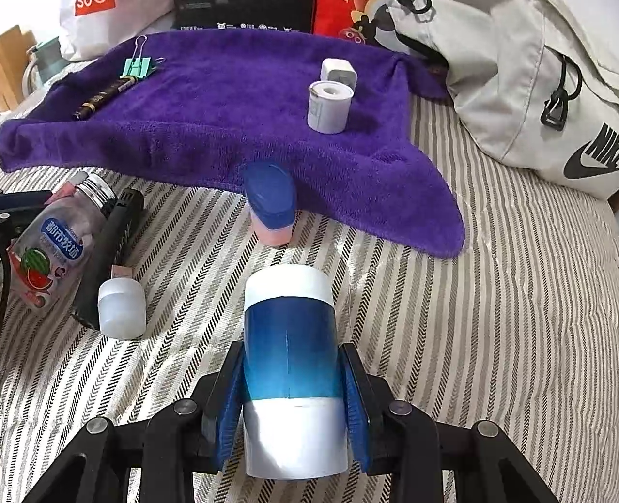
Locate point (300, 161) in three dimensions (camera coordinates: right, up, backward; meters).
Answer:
(-0.004, 0.044, -0.142)

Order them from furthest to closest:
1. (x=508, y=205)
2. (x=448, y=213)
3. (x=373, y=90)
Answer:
(x=373, y=90) → (x=508, y=205) → (x=448, y=213)

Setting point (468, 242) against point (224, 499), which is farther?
point (468, 242)

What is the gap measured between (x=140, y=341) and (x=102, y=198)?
8.2 centimetres

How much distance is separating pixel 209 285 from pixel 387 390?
0.095 meters

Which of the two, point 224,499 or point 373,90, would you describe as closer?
point 224,499

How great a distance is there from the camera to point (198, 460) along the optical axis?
0.181ft

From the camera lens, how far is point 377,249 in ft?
0.517

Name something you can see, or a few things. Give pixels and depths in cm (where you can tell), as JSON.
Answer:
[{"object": "bed", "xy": [504, 312], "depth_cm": 14.5}, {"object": "small white jar", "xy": [122, 309], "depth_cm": 10.8}, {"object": "grey Nike backpack", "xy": [529, 75]}, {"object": "blue-and-white cylinder", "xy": [293, 361], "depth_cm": 8.7}, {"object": "blue lid", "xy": [272, 206], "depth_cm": 12.7}]

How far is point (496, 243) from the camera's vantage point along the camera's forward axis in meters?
0.173

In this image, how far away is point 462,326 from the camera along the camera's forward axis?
0.455 ft

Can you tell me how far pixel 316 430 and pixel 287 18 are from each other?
421mm

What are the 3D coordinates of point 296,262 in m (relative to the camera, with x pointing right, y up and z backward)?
(-0.007, -0.005, -0.148)

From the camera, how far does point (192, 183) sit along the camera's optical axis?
167 mm

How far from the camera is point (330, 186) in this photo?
14.8 cm

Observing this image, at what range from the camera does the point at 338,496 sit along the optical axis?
0.091 meters

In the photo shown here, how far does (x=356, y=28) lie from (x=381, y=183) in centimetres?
26.5

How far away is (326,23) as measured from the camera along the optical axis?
28.3 cm
